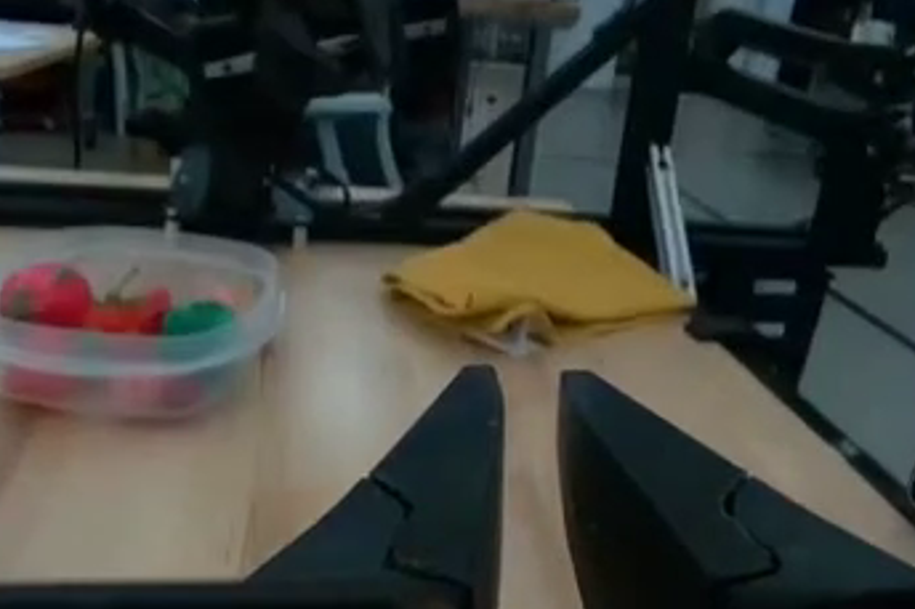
finger-to-big red fruit at (46, 293) gap: 433 millimeters.
